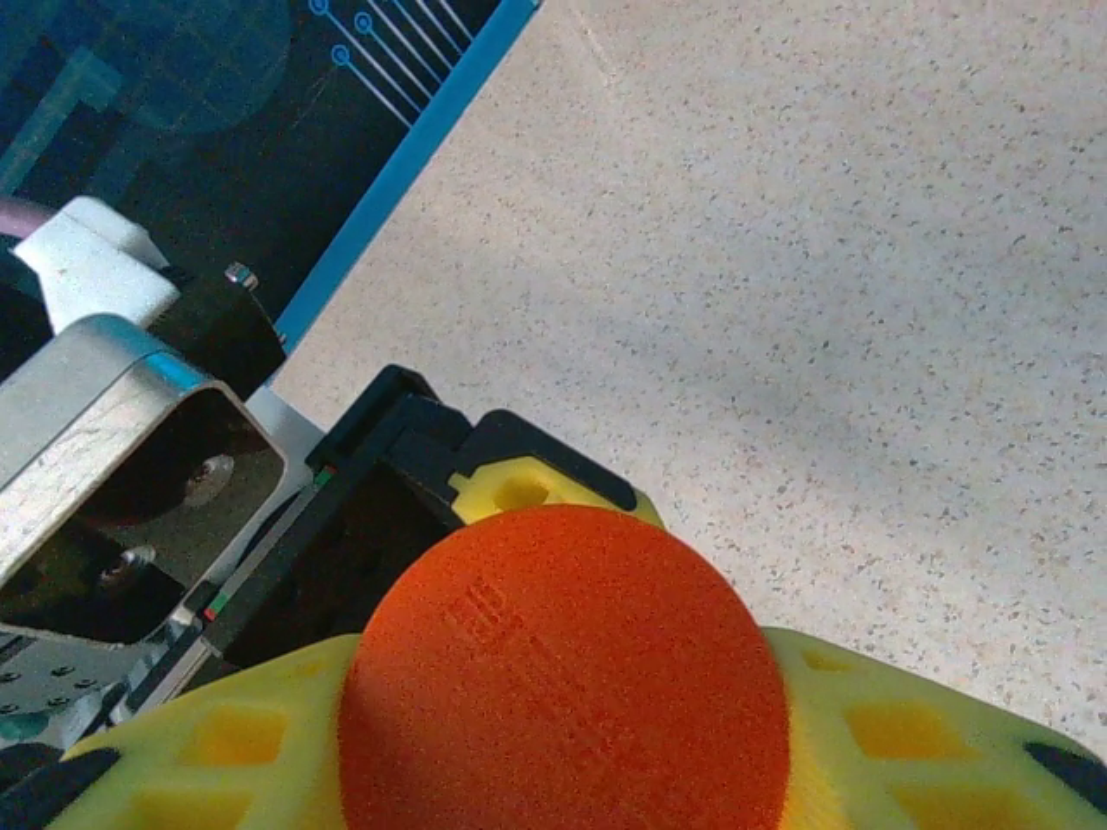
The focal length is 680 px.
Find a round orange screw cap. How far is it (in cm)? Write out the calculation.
Position in the image: (559, 670)
Opposite edges: (351, 668), (775, 668)
Size in pixels = 775 − 351 = 424 px
Real size ≈ 4.7 cm
Distance from the camera = focal length × real size ÷ size in pixels = 680 × 4.7 ÷ 424 = 7.5 cm
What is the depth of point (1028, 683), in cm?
27.1
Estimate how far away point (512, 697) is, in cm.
7.3
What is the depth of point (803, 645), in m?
0.085
